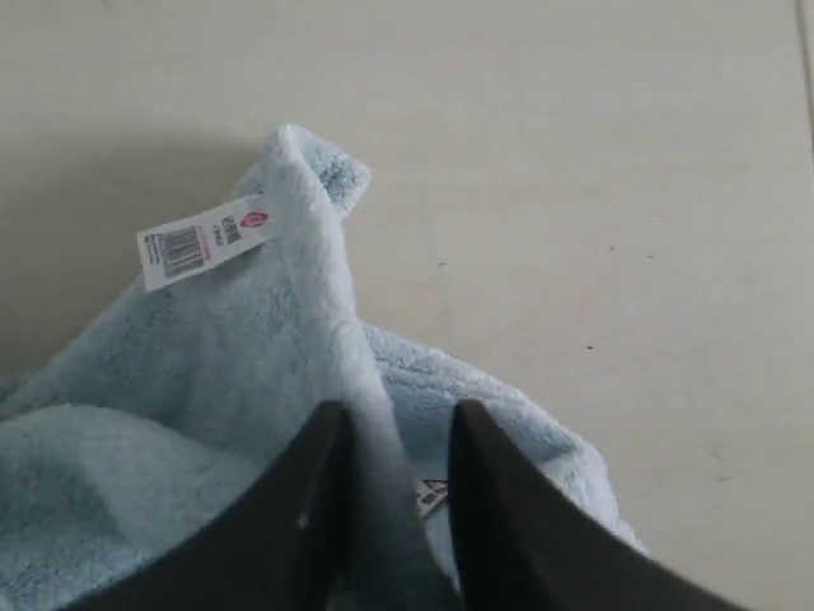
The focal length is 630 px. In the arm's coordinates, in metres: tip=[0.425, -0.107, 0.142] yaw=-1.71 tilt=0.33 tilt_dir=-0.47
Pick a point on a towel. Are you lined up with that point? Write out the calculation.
Towel: at (185, 388)
Spot straight below the gripper: (362, 336)
Error right in the image ≈ -0.069 m
Error up in the image ≈ -0.018 m
Image right, in the arm's axes = (cos(yaw), sin(yaw)) = (cos(-1.71), sin(-1.71)) = (-0.139, -0.990)
Image up, in the arm's axes = (-sin(yaw), cos(yaw)) = (0.990, -0.139)
Move = error right × image right + error up × image up = -0.069 × (-0.139, -0.990) + (-0.018) × (0.990, -0.139) = (-0.008, 0.071) m
New position = tip + move = (0.425, -0.107) + (-0.008, 0.071) = (0.417, -0.036) m
Distance to move = √((-0.008)² + 0.071²) = 0.071 m
Lined up (within 0.02 m)? 0.071 ≥ 0.02, so no
